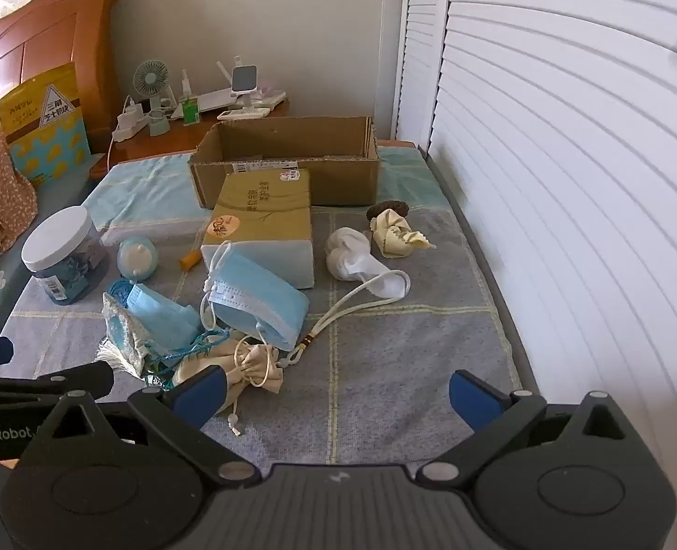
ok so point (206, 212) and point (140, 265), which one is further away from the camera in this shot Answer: Point (206, 212)
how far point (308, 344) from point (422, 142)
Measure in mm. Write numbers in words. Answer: Four hundred sixty millimetres
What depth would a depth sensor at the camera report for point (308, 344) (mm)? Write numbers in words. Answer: Two hundred seventy millimetres
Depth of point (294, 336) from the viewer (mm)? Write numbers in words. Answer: Two hundred sixty millimetres
